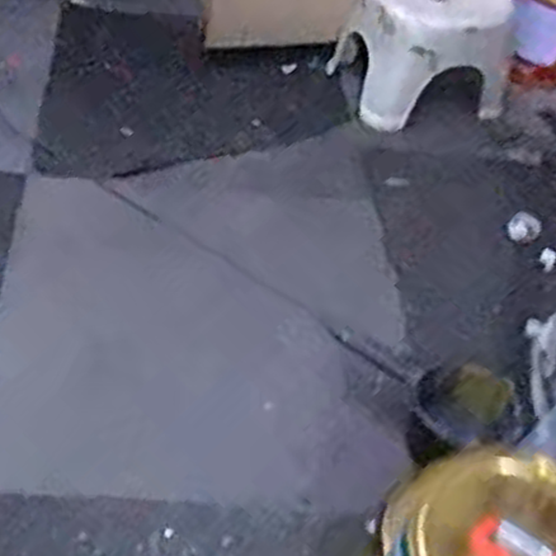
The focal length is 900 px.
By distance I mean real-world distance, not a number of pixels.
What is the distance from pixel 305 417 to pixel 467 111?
2.629 feet

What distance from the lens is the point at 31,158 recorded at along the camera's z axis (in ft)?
5.051

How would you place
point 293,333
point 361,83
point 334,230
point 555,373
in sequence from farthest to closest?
point 361,83, point 334,230, point 293,333, point 555,373

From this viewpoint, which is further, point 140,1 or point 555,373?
point 140,1

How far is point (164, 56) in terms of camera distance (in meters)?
1.963

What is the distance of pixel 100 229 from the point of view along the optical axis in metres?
1.525

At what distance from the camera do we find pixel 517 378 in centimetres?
122.2

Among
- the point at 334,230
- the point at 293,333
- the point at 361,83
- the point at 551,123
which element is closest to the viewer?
the point at 293,333

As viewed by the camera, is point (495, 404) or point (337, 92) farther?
point (337, 92)

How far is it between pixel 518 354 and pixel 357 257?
0.385 m

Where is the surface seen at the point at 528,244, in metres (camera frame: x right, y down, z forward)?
(0.435, -0.063, 1.618)

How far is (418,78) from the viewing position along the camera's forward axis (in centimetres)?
172.6

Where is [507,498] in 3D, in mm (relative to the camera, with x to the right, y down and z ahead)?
(176, 168, 739)

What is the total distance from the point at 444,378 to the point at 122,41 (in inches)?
43.44

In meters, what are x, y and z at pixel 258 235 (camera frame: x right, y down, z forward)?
(-0.035, -0.076, 1.564)

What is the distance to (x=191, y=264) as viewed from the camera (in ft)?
4.879

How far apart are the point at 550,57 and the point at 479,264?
721 mm

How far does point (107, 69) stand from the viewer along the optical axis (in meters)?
1.909

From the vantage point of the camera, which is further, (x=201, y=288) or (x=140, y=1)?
(x=140, y=1)

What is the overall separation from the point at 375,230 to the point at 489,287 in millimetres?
240

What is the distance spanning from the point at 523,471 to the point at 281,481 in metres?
0.531

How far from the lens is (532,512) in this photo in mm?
726

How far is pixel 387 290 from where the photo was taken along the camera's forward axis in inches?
57.92
